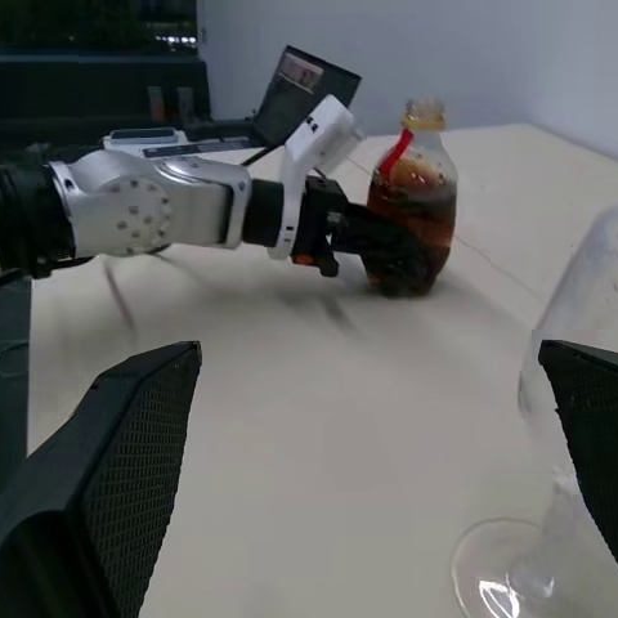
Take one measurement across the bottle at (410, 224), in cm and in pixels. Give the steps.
Real size ≈ 15.2 cm
Endpoints: (405, 295), (419, 100)
Size in the image = √((419 - 405)² + (295 - 100)²) = 196 px
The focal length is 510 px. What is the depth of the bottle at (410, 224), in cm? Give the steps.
Depth = focal length · real size / size in the image = 510 · 15.2 / 196 = 39.6 cm
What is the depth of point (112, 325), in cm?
37.2
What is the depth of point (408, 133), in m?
0.374
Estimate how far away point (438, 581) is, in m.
0.234
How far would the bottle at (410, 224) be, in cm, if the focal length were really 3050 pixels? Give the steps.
Depth = focal length · real size / size in the image = 3050 · 15.2 / 196 = 236.5 cm
